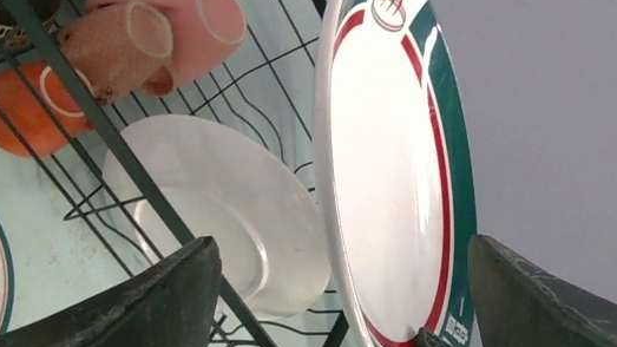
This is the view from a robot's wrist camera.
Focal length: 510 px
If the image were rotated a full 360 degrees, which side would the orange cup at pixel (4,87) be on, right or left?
Left.
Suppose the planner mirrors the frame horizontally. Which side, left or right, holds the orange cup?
Right.
